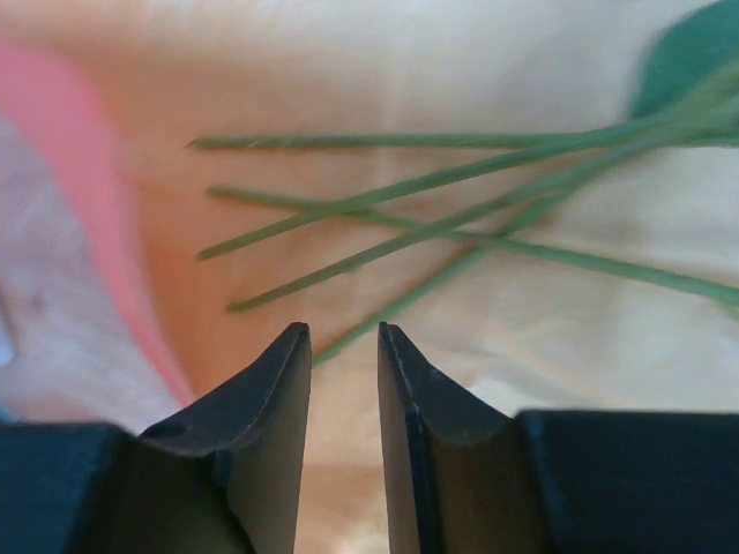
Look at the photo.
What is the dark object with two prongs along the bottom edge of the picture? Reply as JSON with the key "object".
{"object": "gripper"}

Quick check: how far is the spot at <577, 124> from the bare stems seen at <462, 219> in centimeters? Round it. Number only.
5

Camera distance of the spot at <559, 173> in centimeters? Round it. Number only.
16

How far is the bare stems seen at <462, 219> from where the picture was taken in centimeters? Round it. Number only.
18

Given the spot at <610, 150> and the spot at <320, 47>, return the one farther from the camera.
spot at <320, 47>

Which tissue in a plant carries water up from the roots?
Xylem

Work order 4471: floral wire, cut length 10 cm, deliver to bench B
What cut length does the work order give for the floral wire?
10 cm

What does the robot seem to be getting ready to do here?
Pick up the green stems

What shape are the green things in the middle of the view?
They are long, thin and rod-like, mostly straight.

